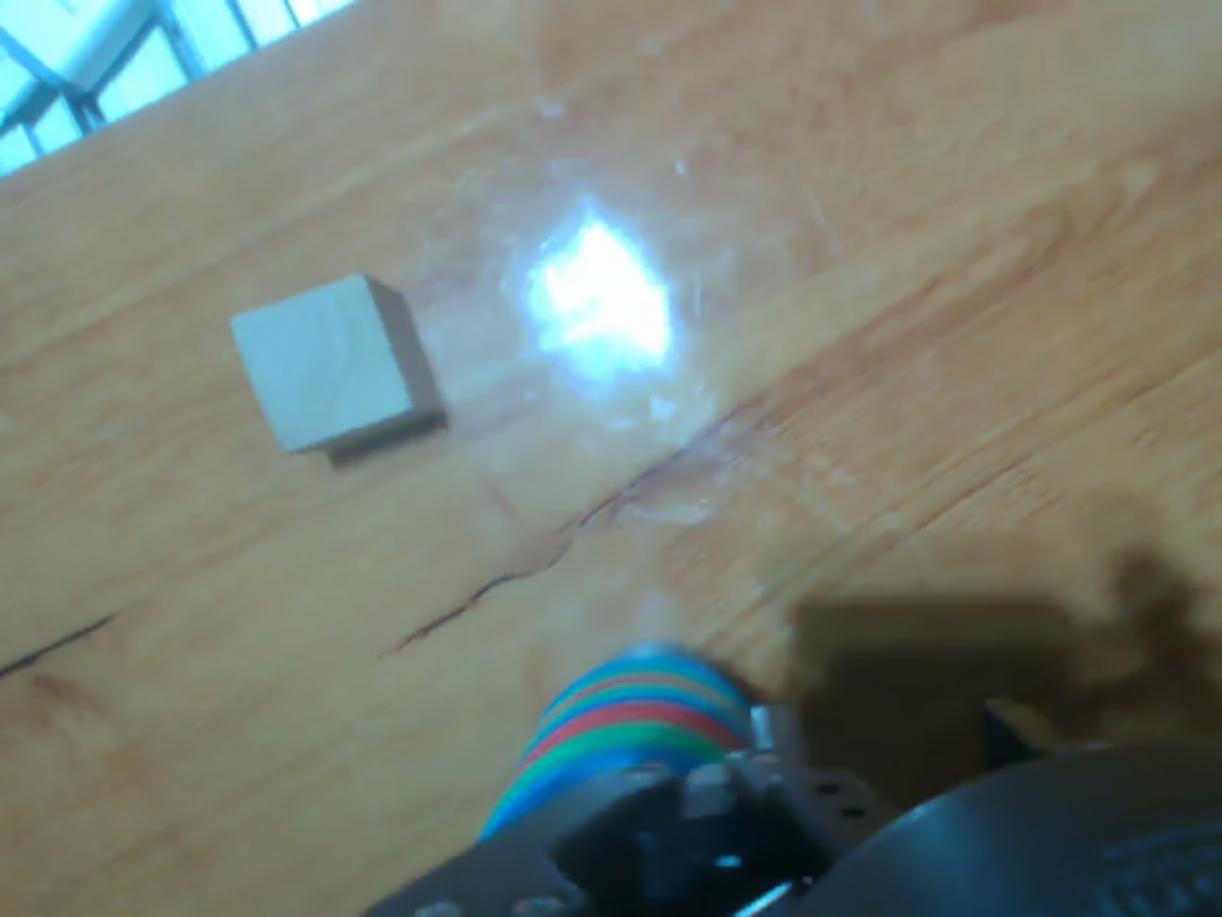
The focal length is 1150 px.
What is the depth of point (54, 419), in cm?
43.7
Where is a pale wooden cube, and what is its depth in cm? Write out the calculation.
Pixel: (332, 352)
Opposite edges: (310, 291), (363, 442)
Apparent size = sqrt((363 - 310)^2 + (442 - 291)^2) = 160 px
Real size: about 5.4 cm
Depth = focal length * real size / apparent size = 1150 * 5.4 / 160 = 38.8 cm
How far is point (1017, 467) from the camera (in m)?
0.441
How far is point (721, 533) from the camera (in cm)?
44.1
